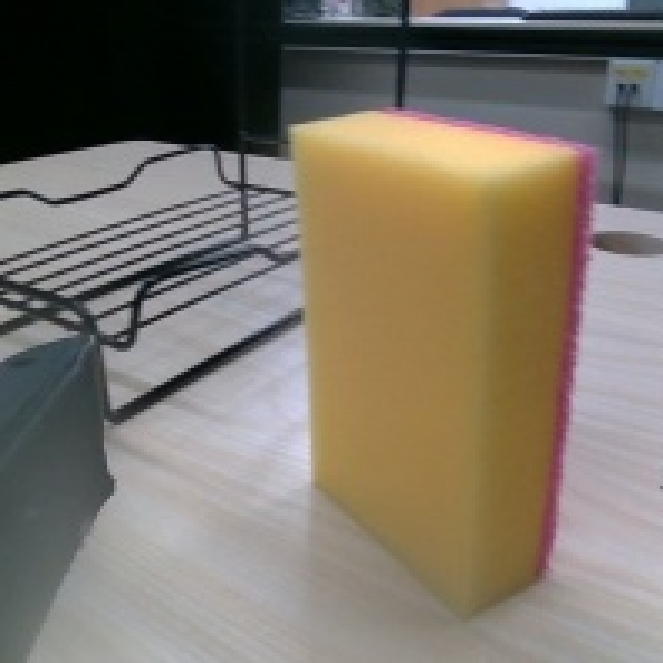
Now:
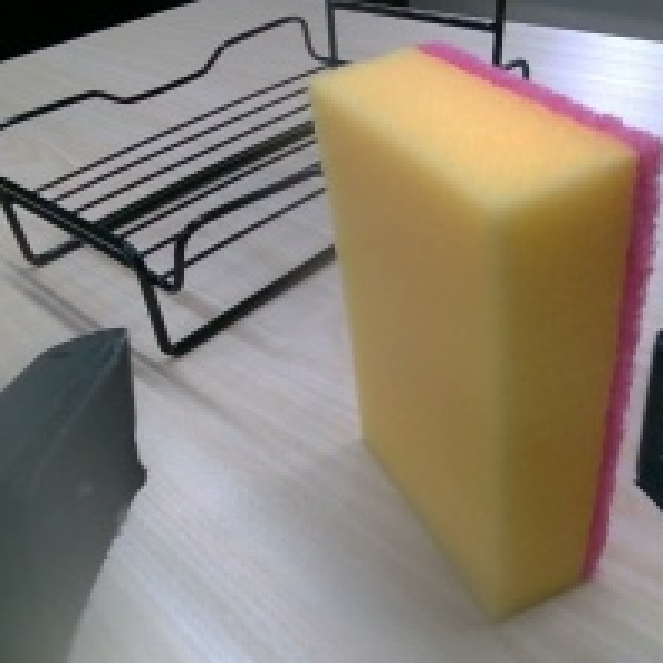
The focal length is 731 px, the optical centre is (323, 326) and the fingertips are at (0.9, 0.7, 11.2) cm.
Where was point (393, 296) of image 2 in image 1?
[368, 302]
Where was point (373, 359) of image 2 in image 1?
[336, 383]
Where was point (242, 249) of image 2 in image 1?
[167, 336]
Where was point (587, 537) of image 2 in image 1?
[540, 529]
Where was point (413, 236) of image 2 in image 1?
[398, 231]
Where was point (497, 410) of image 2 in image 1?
[478, 373]
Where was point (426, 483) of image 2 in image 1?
[392, 494]
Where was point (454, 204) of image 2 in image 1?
[444, 185]
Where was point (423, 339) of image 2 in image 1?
[400, 333]
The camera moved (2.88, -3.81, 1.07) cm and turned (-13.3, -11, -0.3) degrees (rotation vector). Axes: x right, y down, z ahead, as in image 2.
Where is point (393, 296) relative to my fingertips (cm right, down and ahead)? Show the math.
In image 1: (368, 302)
Lens distortion: small
Without the rotation = (368, 302) rotated by (13.3, 11, 0.3) degrees = (518, 124)
Shift in y = 124 - 296 = -172 px
Pixels from centre = 124 - 326 = -202 px
Depth = (focal length × move down - pixels from centre × move ahead) / shift = (731 × (-3.81) - (-202) × 1.07) / (-172) = (-2785.11 - (-216.14)) / (-172) = -2568.97 / (-172) = 14.9 cm
Right of the camera = (x - centre x) × depth / focal length = (393 - 323) × 14.9 / 731 = 1.4 cm
Down from the camera = (y - centre y) × depth / focal length = (296 - 326) × 14.9 / 731 = -0.6 cm
Offset = (right, down, depth) - fingertips = (1.4, -0.6, 14.9) - (0.9, 0.7, 11.2) = (0.5, -1.3, 3.7) cm
Is that point where the fingertips would close? no
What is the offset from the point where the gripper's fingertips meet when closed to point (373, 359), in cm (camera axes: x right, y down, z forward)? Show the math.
In image 1: (336, 383)
Lens distortion: small
Without the rotation = (336, 383) rotated by (13.3, 11, 0.3) degrees = (480, 212)
Shift in y = 212 - 359 = -147 px
Pixels from centre = 212 - 326 = -114 px
Depth = (focal length × move down - pixels from centre × move ahead) / shift = (731 × (-3.81) - (-114) × 1.07) / (-147) = (-2785.11 - (-121.98)) / (-147) = -2663.13 / (-147) = 18.1 cm
Right of the camera = (x - centre x) × depth / focal length = (373 - 323) × 18.1 / 731 = 1.2 cm
Down from the camera = (y - centre y) × depth / focal length = (359 - 326) × 18.1 / 731 = 0.8 cm
Offset = (right, down, depth) - fingertips = (1.2, 0.8, 18.1) - (0.9, 0.7, 11.2) = (0.3, 0.1, 6.9) cm
Is that point where the fingertips would close? no
